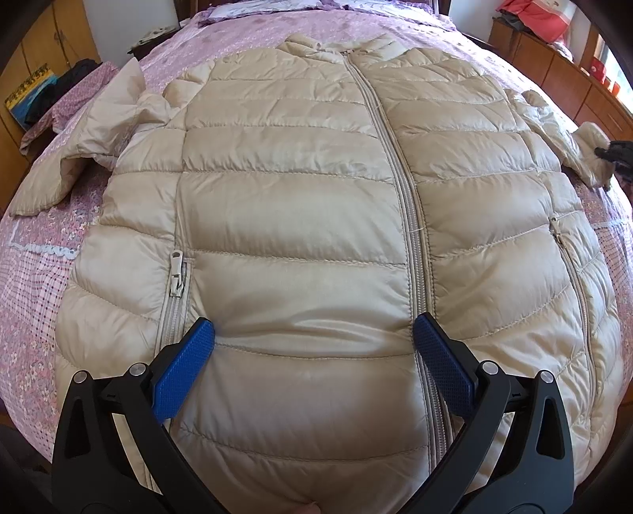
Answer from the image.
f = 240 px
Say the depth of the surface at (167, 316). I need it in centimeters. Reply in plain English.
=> The estimated depth of the surface at (167, 316) from the camera is 10.7 cm.
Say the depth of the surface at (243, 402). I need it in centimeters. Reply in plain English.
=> The estimated depth of the surface at (243, 402) from the camera is 9.2 cm.
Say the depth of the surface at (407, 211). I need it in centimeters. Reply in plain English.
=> The estimated depth of the surface at (407, 211) from the camera is 11.8 cm.
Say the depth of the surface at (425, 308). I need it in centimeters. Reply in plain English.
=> The estimated depth of the surface at (425, 308) from the camera is 10.6 cm.
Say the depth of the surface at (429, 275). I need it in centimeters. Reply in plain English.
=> The estimated depth of the surface at (429, 275) from the camera is 10.9 cm.
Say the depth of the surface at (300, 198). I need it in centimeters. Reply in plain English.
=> The estimated depth of the surface at (300, 198) from the camera is 12.2 cm.
